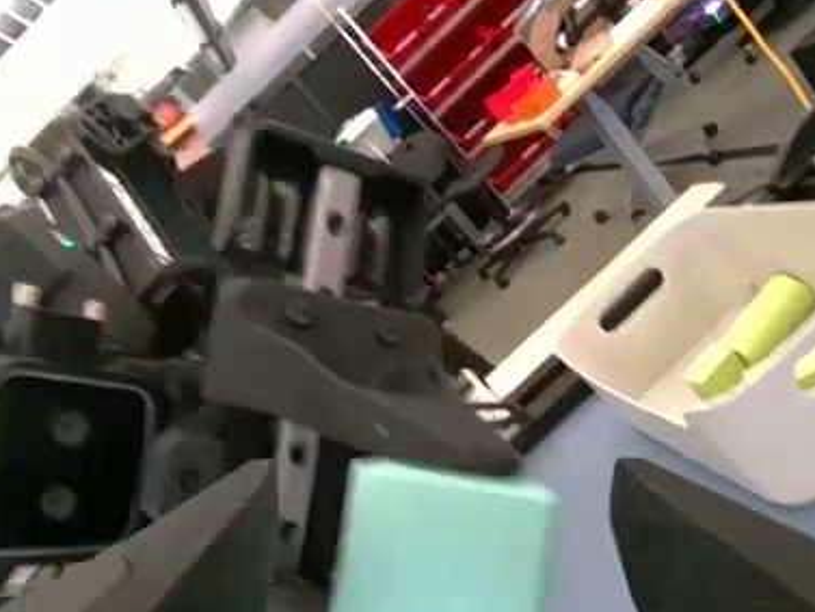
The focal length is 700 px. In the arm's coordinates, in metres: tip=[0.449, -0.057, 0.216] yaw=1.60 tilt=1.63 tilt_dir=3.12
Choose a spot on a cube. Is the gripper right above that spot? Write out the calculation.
Cube: at (435, 591)
Going straight down, the gripper lands at: (442, 484)
Error right in the image ≈ -0.008 m
Error up in the image ≈ -0.014 m
Image right, in the arm's axes = (cos(yaw), sin(yaw)) = (cos(1.60), sin(1.60)) = (-0.029, 1.000)
Image up, in the arm's axes = (-sin(yaw), cos(yaw)) = (-1.000, -0.029)
Move = error right × image right + error up × image up = -0.008 × (-0.029, 1.000) + (-0.014) × (-1.000, -0.029) = (0.014, -0.008) m
Target = tip + move = (0.449, -0.057) + (0.014, -0.008) = (0.463, -0.065) m
Distance to move = √(0.014² + (-0.008)²) = 0.016 m
Lined up (within 0.02 m)? 0.016 < 0.02, so yes
